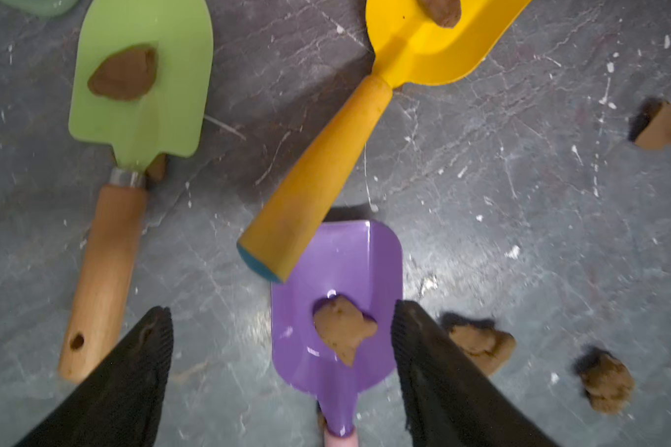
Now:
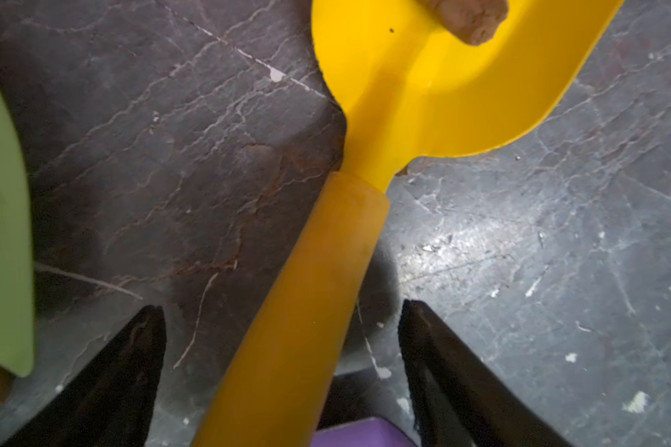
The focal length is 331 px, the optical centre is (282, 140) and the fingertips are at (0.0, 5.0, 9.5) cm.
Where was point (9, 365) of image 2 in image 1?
[176, 152]
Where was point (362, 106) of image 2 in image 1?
[384, 49]
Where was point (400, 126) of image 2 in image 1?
[401, 64]
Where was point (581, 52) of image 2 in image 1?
[494, 42]
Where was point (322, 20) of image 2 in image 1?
[370, 4]
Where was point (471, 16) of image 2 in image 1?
[443, 13]
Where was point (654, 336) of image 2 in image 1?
[525, 213]
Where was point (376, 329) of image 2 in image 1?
[373, 180]
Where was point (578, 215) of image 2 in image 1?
[490, 135]
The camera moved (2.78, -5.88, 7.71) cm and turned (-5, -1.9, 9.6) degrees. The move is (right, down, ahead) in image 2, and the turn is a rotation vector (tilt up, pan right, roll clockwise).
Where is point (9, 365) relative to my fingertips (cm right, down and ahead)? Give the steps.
In image 1: (176, 152)
Lens distortion: small
Corrected for the turn = (176, 152) rotated by (5, 1.9, -9.6) degrees = (189, 140)
Parallax in y = 140 - 365 = -225 px
Pixels from centre = 140 - 140 = 0 px
Depth = (focal length * move down - pixels from centre * move ahead) / parallax = (331 * (-5.88) - 0 * 7.71) / (-225) = (-1946.28 - 0) / (-225) = -1946.28 / (-225) = 8.7 cm
Right of the camera: about -7.2 cm
Down from the camera: about 5.6 cm
From the fingertips = (right, down, depth) - fingertips = (-7.2, 5.6, 8.7) - (0.0, 5.0, 9.5) = (-7.2, 0.6, -0.8) cm
If I closed now, would that point be between the fingertips? no
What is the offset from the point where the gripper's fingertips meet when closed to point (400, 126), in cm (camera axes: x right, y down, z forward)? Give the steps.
In image 1: (401, 64)
Lens distortion: small, but non-square pixels can throw off triangulation
Depth by eye: about 9.1 cm
Right of the camera = (x - centre x) * depth / focal length = (400 - 282) * 9.1 / 331 = 3.2 cm
Down from the camera = (y - centre y) * depth / focal length = (126 - 140) * 9.1 / 331 = -0.4 cm
From the fingertips = (right, down, depth) - fingertips = (3.2, -0.4, 9.1) - (0.0, 5.0, 9.5) = (3.2, -5.4, -0.4) cm
If I closed now, would that point be between the fingertips? no
